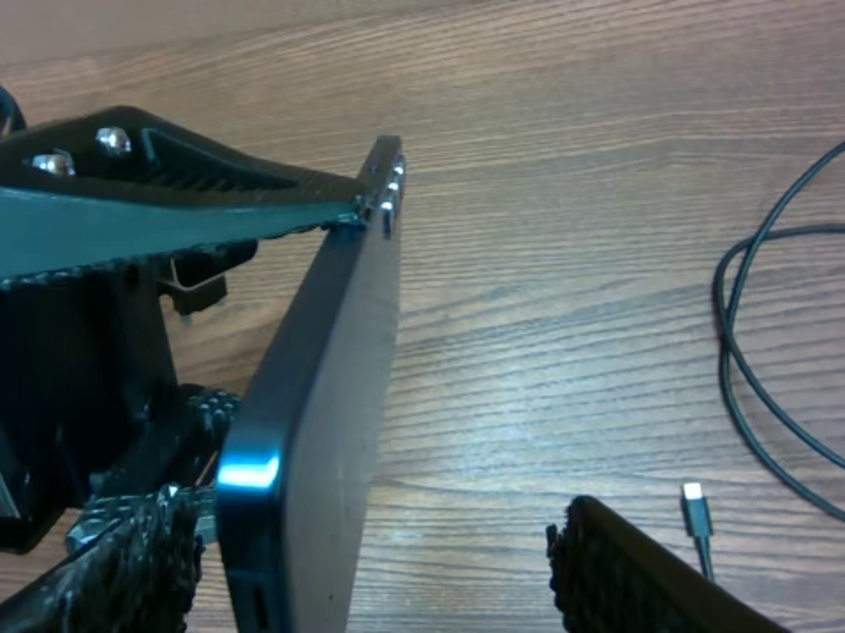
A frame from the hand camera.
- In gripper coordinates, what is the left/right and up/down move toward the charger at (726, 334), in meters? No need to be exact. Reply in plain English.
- To line the gripper up with the charger at (726, 334) in its own frame, it should move 0.20 m to the right and 0.08 m down.
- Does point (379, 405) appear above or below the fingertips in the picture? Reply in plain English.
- Point (379, 405) appears above the fingertips in the picture.
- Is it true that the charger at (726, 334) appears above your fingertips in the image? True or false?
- True.
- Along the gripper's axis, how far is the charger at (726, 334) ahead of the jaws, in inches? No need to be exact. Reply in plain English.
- The approach-axis offset between the TCP and the charger at (726, 334) is 9 in.
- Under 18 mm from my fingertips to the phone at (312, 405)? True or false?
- False
